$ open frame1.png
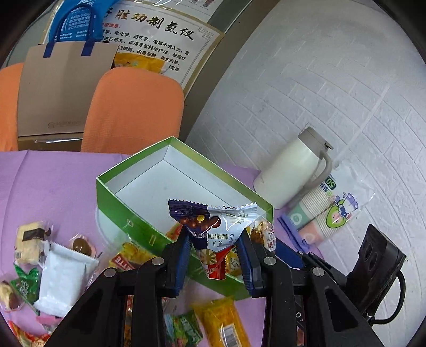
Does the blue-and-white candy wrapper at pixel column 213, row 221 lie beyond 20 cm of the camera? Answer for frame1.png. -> no
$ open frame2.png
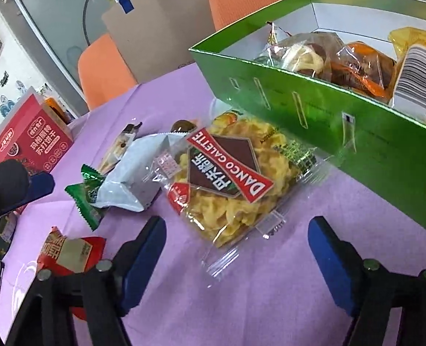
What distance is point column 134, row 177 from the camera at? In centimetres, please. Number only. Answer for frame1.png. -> 29.3
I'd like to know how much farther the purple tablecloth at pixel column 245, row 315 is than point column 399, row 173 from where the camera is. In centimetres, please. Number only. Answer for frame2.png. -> 2.7
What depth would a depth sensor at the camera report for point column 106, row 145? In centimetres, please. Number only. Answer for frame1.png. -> 47.4
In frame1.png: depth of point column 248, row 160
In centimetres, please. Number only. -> 67.7
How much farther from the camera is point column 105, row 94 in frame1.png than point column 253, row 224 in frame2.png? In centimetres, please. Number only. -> 25.3
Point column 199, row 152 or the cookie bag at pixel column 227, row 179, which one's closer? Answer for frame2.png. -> cookie bag at pixel column 227, row 179
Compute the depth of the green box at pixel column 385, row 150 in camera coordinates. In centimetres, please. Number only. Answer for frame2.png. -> 8.1
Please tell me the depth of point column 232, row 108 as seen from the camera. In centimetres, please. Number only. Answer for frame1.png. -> 74.6
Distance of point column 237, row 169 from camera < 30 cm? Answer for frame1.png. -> no
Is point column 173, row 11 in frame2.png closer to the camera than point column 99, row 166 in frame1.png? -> no
